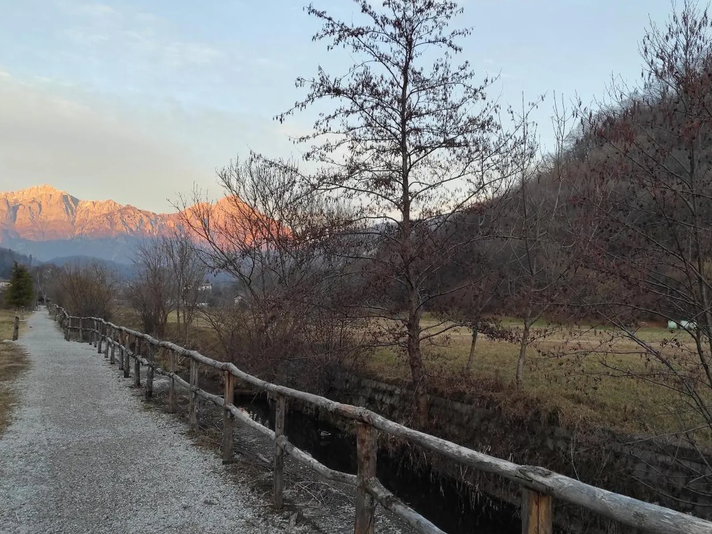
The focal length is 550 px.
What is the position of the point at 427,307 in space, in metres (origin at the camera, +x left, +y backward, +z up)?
(-1.51, -11.41, -0.85)

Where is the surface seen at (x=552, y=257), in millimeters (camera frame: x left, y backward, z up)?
(-4516, -12326, 212)

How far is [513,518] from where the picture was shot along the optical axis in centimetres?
867

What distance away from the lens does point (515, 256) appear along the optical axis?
537 inches

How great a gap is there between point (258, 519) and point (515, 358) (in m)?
11.7

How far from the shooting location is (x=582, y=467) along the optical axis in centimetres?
813

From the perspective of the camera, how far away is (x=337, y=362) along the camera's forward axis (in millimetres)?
14835

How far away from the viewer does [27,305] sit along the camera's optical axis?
76392 millimetres

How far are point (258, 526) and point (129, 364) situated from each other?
1175cm

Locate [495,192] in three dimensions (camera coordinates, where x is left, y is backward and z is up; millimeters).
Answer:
(-2929, -11316, 1569)

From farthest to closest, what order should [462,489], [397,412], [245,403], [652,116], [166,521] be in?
[245,403] > [397,412] > [462,489] > [652,116] > [166,521]

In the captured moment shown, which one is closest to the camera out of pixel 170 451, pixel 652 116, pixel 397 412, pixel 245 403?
pixel 652 116

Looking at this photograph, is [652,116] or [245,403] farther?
[245,403]

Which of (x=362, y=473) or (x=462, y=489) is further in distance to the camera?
(x=462, y=489)

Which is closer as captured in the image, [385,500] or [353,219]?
[385,500]

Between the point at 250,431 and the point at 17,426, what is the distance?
3.53m

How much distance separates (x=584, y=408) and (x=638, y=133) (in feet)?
16.9

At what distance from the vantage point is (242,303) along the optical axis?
1873 centimetres

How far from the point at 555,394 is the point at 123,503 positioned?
25.3ft

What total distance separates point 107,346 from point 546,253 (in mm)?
14635

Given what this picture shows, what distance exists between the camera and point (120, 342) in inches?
633

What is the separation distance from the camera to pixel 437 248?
10.4 metres

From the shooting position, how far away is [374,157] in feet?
36.4
